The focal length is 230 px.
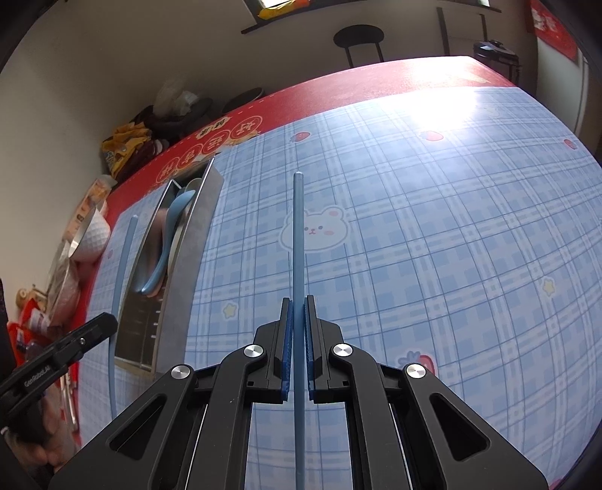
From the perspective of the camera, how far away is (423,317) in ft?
0.465

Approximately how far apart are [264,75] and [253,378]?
1.286 meters

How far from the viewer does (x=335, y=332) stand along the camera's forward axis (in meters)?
0.091

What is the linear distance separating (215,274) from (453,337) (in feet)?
0.736

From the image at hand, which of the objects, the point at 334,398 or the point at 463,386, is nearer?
the point at 334,398

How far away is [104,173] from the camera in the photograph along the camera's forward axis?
0.764 m

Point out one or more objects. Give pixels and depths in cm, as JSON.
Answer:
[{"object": "blue chopstick", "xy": [298, 234], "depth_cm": 13.3}]

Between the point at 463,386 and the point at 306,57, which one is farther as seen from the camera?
the point at 306,57

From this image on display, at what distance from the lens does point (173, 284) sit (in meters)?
0.200

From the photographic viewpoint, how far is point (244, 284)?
8.42 inches

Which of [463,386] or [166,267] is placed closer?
[463,386]

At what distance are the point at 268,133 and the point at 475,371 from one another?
40.3cm

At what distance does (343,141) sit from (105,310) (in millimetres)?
469

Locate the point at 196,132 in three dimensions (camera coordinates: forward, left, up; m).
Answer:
(0.518, 0.263, 0.310)

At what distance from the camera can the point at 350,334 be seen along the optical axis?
0.513 feet

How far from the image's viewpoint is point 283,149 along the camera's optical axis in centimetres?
30.5

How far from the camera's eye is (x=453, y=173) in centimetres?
18.6

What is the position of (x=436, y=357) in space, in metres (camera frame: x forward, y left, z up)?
(0.124, -0.094, -0.072)
